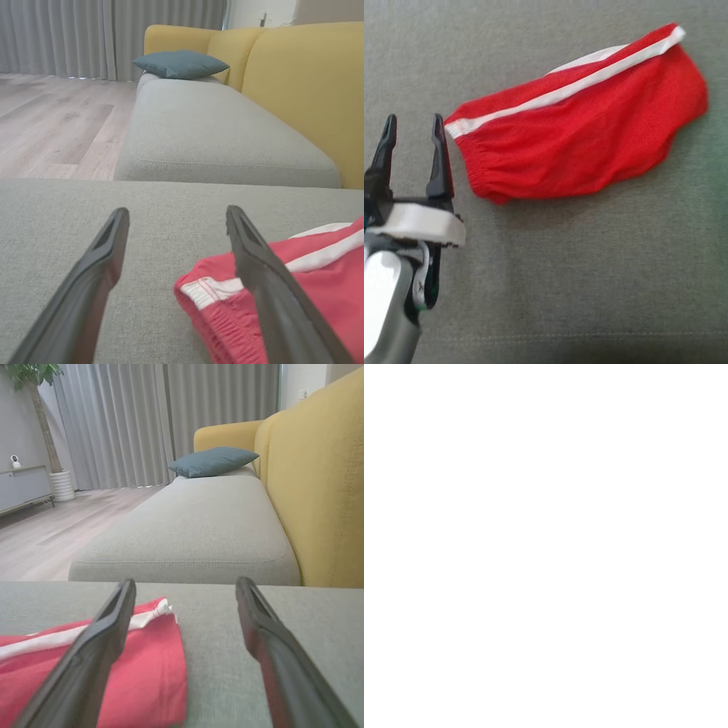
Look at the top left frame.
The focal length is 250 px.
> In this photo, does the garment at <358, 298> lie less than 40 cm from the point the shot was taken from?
Yep
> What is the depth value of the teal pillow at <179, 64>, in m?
Approx. 1.532 m
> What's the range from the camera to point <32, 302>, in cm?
Approx. 19.3 cm
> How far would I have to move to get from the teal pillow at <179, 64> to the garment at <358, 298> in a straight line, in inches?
Approx. 62.2 in
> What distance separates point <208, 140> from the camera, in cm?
Approx. 62.2 cm
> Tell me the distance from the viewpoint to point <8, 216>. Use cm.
Approx. 29.1 cm
